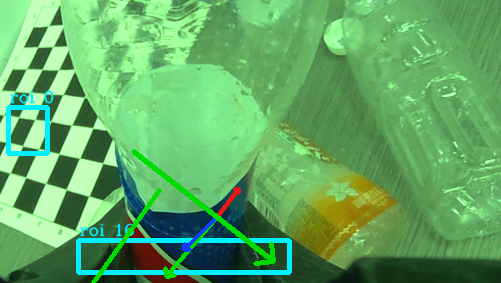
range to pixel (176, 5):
7 centimetres
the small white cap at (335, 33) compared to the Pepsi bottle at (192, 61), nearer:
The Pepsi bottle
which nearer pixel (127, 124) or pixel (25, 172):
Pixel (127, 124)
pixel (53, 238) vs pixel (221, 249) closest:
Pixel (221, 249)
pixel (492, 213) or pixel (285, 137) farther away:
Pixel (285, 137)
